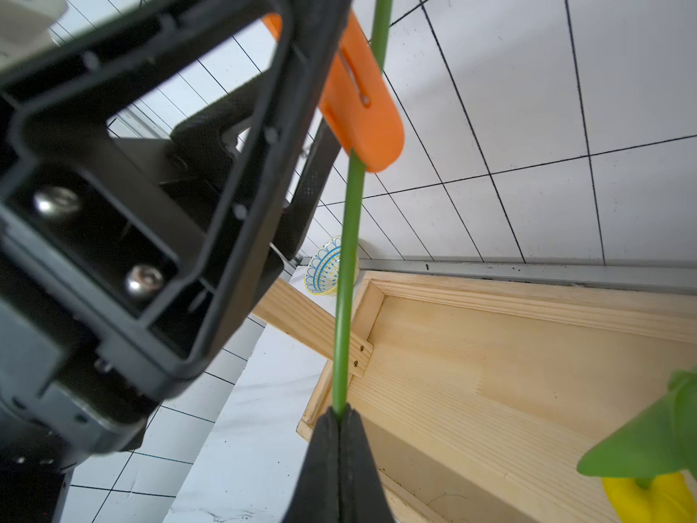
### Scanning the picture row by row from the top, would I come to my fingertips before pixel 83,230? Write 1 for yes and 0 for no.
0

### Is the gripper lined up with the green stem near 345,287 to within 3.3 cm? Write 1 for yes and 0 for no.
0

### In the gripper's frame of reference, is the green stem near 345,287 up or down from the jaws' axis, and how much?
up by 4.3 cm

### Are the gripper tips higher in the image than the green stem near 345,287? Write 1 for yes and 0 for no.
0

